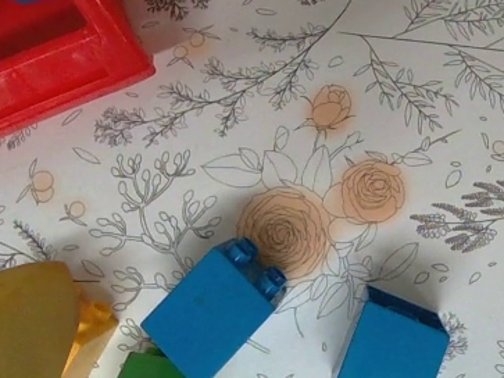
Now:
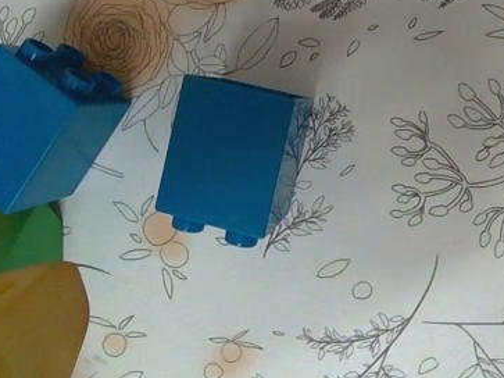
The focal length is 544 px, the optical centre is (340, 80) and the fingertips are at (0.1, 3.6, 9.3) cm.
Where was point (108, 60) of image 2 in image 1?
[273, 252]
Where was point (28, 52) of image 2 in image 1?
[234, 253]
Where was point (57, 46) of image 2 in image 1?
[245, 243]
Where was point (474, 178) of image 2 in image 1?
out of view
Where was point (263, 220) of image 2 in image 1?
out of view
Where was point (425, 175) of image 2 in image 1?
out of view
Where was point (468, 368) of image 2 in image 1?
out of view
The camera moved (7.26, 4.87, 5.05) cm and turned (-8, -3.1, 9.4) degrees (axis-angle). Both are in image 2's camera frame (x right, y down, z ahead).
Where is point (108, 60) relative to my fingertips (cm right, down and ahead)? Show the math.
Same point in image 1: (273, 252)
Lens distortion: small
Without the rotation = (273, 252) rotated by (8, 3.1, -9.4) degrees = (326, 177)
Parallax in x = 326 - 108 = 218 px
Pixels from centre = 326 - 340 = -14 px
Depth = (focal length × move right - pixels from centre × move ahead) / parallax = (544 × 7.26 - (-14) × 5.05) / 218 = (3949.44 - (-70.7)) / 218 = 4020.14 / 218 = 18.4 cm
Right of the camera = (x - centre x) × depth / focal length = (108 - 340) × 18.4 / 544 = -7.8 cm
Down from the camera = (y - centre y) × depth / focal length = (60 - 80) × 18.4 / 544 = -0.7 cm
From the fingertips = (right, down, depth) - fingertips = (-7.8, -0.7, 18.4) - (0.1, 3.6, 9.3) = (-7.9, -4.3, 9.1) cm
Between the fingers? no
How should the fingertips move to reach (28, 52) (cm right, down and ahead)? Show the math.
Same point in image 1: (234, 253)
Lens distortion: small
Without the rotation = (234, 253) rotated by (8, 3.1, -9.4) degrees = (290, 184)
Parallax in x = 290 - 28 = 262 px
Pixels from centre = 290 - 340 = -50 px
Depth = (focal length × move right - pixels from centre × move ahead) / parallax = (544 × 7.26 - (-50) × 5.05) / 262 = (3949.44 - (-252.5)) / 262 = 4201.94 / 262 = 16.0 cm
Right of the camera = (x - centre x) × depth / focal length = (28 - 340) × 16.0 / 544 = -9.2 cm
Down from the camera = (y - centre y) × depth / focal length = (52 - 80) × 16.0 / 544 = -0.8 cm
From the fingertips = (right, down, depth) - fingertips = (-9.2, -0.8, 16.0) - (0.1, 3.6, 9.3) = (-9.3, -4.4, 6.7) cm
Between the fingers? no
